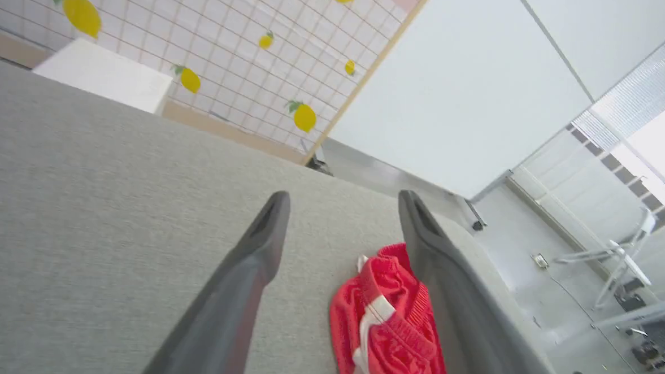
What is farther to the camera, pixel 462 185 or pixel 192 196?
pixel 462 185

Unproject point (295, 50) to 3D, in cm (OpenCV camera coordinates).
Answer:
(-9.2, -34.1, 68.7)

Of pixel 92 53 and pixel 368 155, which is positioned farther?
pixel 368 155

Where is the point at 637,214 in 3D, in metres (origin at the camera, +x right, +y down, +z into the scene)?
(2.616, 0.243, 2.294)

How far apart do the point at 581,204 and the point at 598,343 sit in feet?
4.752

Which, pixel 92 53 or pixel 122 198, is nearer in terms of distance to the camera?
pixel 122 198

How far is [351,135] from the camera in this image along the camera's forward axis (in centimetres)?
112.1

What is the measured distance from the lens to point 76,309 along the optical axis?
6.23 inches

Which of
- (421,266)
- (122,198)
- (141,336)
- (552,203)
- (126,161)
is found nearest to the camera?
(421,266)

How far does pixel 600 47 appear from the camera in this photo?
105.4cm

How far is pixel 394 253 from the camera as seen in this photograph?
32.7cm

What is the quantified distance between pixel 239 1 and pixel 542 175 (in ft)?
10.367

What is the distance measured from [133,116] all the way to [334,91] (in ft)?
1.891

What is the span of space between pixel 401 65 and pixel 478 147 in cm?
61.9

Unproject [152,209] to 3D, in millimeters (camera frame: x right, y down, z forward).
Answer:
(-147, 18, 225)

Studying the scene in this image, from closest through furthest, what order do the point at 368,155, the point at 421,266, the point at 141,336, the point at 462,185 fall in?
the point at 421,266
the point at 141,336
the point at 368,155
the point at 462,185

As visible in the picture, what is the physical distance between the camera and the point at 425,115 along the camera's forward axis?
1.117 metres

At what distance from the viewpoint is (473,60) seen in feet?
3.230

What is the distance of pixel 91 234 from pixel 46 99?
0.150 metres

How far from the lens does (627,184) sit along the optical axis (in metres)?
2.326

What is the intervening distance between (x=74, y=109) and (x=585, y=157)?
331.2 centimetres

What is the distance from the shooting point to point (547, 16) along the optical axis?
36.74 inches

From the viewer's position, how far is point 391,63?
0.936 m
